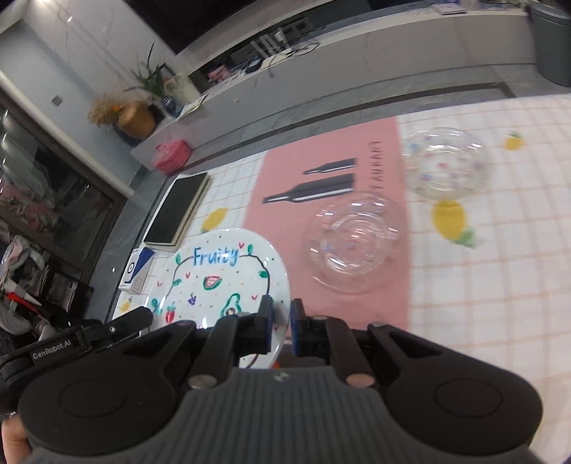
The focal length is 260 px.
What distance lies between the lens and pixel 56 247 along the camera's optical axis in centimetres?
179.7

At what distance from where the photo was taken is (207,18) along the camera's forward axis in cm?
118.0

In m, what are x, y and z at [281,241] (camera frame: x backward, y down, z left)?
(-0.430, 0.015, 0.006)

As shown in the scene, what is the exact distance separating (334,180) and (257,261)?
0.989 feet

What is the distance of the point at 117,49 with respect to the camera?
4.650 ft

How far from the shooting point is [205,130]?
1.828 meters

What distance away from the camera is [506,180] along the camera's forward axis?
0.275 m

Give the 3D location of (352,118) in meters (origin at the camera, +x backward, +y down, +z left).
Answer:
(-1.189, -0.547, -0.323)

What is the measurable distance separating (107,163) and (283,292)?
2.728 meters

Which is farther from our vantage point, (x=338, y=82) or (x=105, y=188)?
(x=105, y=188)

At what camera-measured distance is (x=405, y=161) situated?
384 millimetres

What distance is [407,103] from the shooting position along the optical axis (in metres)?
1.053

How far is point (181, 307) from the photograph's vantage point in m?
0.190

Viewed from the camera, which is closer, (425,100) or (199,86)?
(425,100)

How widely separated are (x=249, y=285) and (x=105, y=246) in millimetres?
2595

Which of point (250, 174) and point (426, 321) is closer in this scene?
point (426, 321)

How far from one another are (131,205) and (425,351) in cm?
264.7

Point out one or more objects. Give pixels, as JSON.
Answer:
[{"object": "clear glass bowl", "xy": [352, 242]}]
